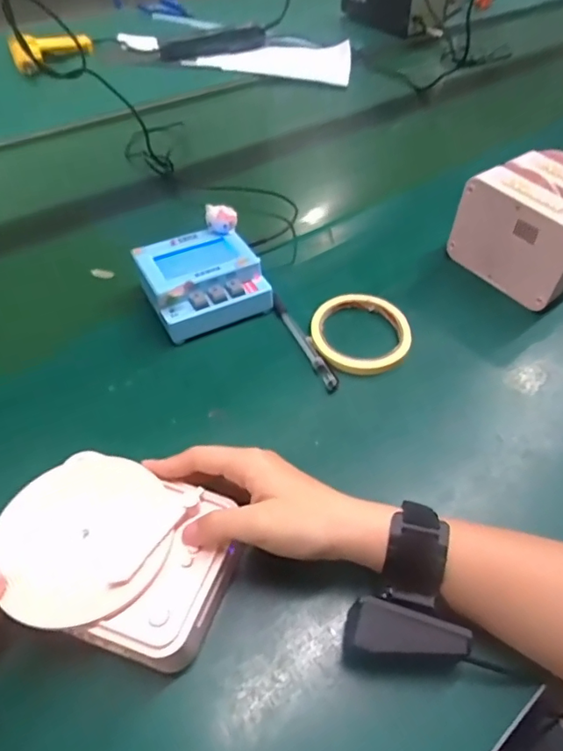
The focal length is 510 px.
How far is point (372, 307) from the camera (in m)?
0.474
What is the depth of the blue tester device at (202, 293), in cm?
48.8
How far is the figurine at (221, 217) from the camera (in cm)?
49.7
